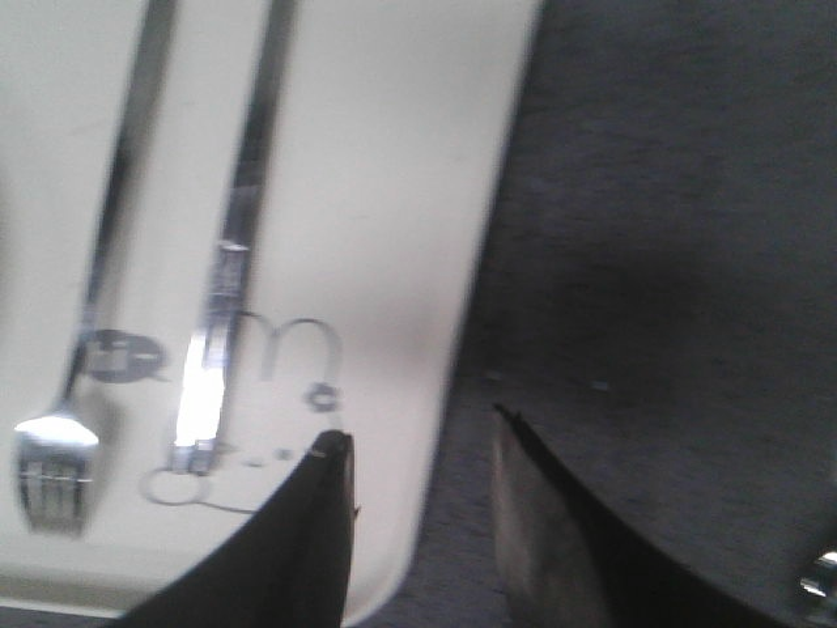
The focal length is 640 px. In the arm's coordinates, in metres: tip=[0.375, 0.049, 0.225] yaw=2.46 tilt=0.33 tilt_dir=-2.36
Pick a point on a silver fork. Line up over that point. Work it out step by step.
Silver fork: pixel (56, 448)
Where the gripper would land: (415, 380)
Gap right in the image ≈ -0.118 m
Gap up in the image ≈ -0.017 m
Image right, in the arm's axes = (cos(yaw), sin(yaw)) = (cos(2.46), sin(2.46)) = (-0.777, 0.630)
Image up, in the arm's axes = (-sin(yaw), cos(yaw)) = (-0.630, -0.777)
Move = gap right · image right + gap up · image up = -0.118 · (-0.777, 0.630) + (-0.017) · (-0.630, -0.777) = (0.102, -0.061) m
Goal = tip + move = (0.375, 0.049) + (0.102, -0.061) = (0.477, -0.012) m
Distance to move = √(0.102² + (-0.061)²) = 0.119 m
Lined up already (within 0.02 m)? 0.119 ≥ 0.02, so no
